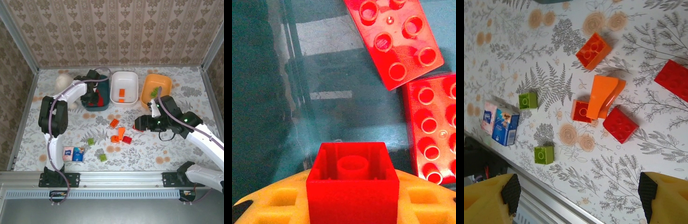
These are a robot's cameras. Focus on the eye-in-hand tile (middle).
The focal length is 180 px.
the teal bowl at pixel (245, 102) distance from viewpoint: 88 mm
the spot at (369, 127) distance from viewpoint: 123 mm
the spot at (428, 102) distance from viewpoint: 96 mm
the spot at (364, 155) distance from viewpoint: 87 mm
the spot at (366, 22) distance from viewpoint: 89 mm
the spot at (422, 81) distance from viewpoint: 96 mm
